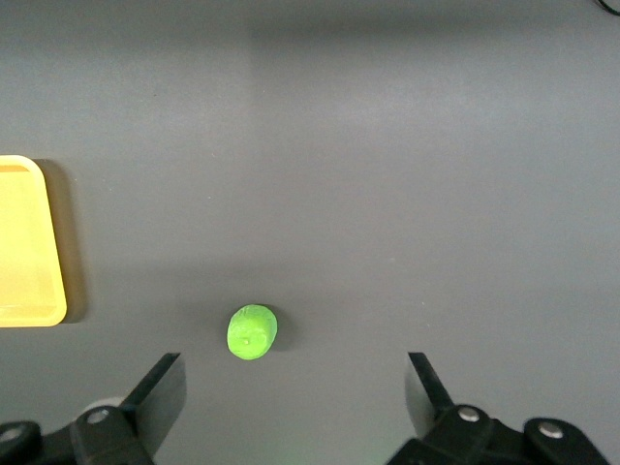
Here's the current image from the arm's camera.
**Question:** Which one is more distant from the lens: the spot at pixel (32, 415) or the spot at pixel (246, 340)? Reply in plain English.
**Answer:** The spot at pixel (32, 415) is deeper.

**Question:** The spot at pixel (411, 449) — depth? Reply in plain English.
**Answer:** Looks like 3.4 inches.

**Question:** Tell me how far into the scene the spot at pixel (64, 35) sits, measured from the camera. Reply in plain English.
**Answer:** The camera is 20.7 inches from the spot at pixel (64, 35).

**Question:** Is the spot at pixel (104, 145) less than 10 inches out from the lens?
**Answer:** Nope.

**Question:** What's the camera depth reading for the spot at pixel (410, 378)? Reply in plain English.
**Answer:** Around 5.6 inches.

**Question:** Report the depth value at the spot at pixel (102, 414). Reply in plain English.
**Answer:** It's roughly 4.3 inches from the lens.

